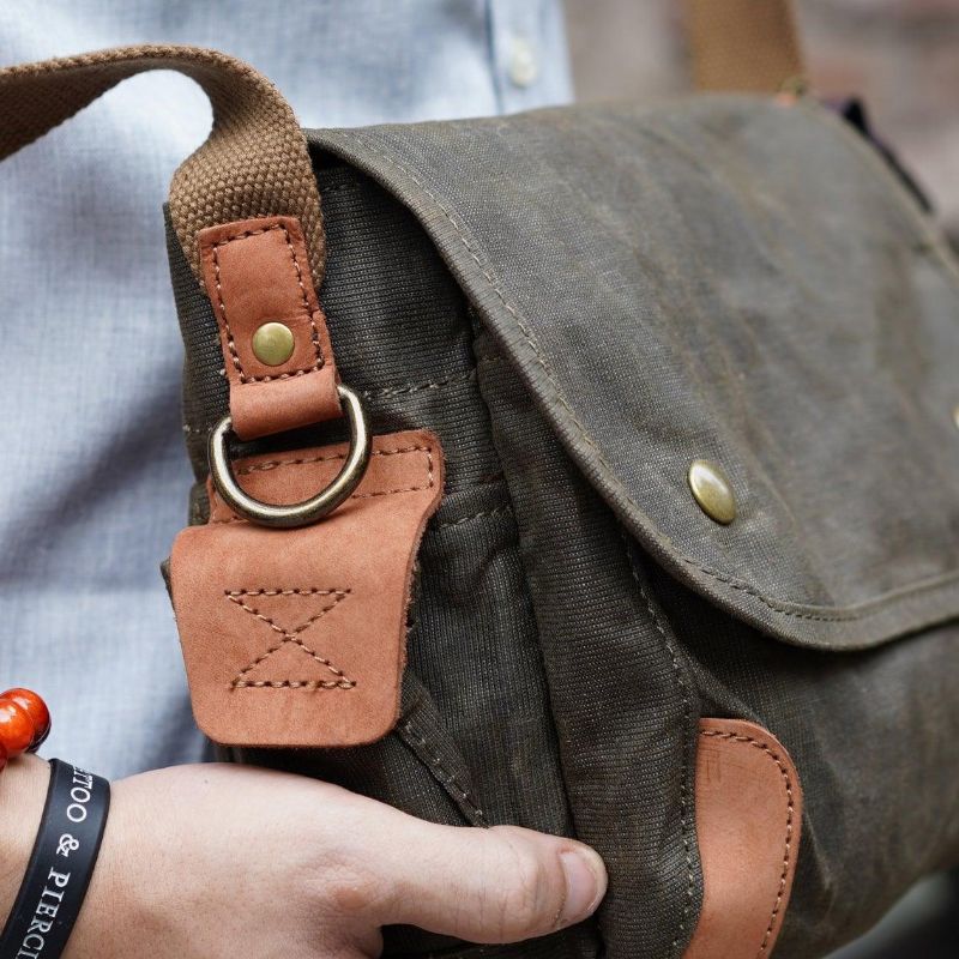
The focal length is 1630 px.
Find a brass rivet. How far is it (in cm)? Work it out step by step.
Location: (712, 490)
Opposite edges: (694, 459), (729, 522)
Span in pixels = √((729 − 694)² + (522 − 459)²) = 72 px
Physical span ≈ 2.0 cm
Distance from the camera = focal length × physical span / span in pixels = 1630 × 2.0 / 72 = 45.3 cm
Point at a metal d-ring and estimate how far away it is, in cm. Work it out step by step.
Location: (306, 506)
Opposite edges: (221, 495), (368, 453)
Span in pixels = √((368 − 221)² + (495 − 453)²) = 153 px
Physical span ≈ 3.9 cm
Distance from the camera = focal length × physical span / span in pixels = 1630 × 3.9 / 153 = 41.5 cm
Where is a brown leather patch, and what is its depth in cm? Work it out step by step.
Location: (305, 598)
Opposite edges: (233, 745), (388, 435)
Span in pixels = √((388 − 233)² + (745 − 435)²) = 347 px
Physical span ≈ 8.8 cm
Distance from the camera = focal length × physical span / span in pixels = 1630 × 8.8 / 347 = 41.3 cm
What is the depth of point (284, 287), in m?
0.420
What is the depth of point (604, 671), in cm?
43.3
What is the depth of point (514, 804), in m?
0.441
